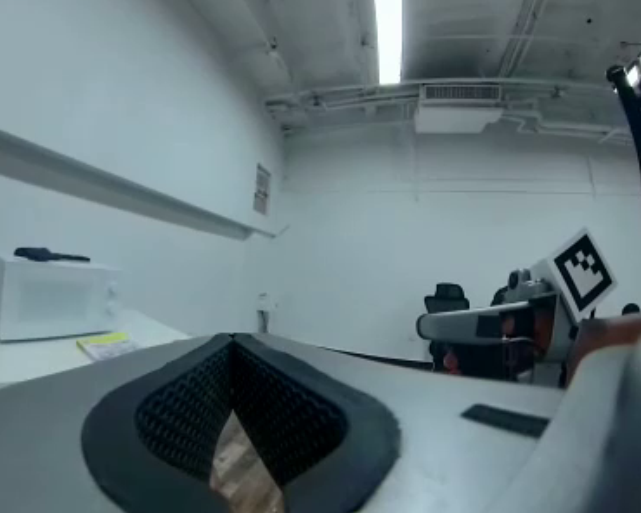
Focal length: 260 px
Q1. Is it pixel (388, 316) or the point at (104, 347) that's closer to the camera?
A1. the point at (104, 347)

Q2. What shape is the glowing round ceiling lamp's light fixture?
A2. It's a long straight strip, not round.

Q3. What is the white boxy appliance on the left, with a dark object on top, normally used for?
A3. Heating food, as it looks like a microwave.

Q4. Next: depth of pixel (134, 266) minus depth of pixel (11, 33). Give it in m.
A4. 1.11 metres

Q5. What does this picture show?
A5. A white-walled room with exposed ceiling pipes is seen past dark gripper fingers, with a white microwave-like box on the left and robotic equipment bearing a black-and-white square marker on the right.

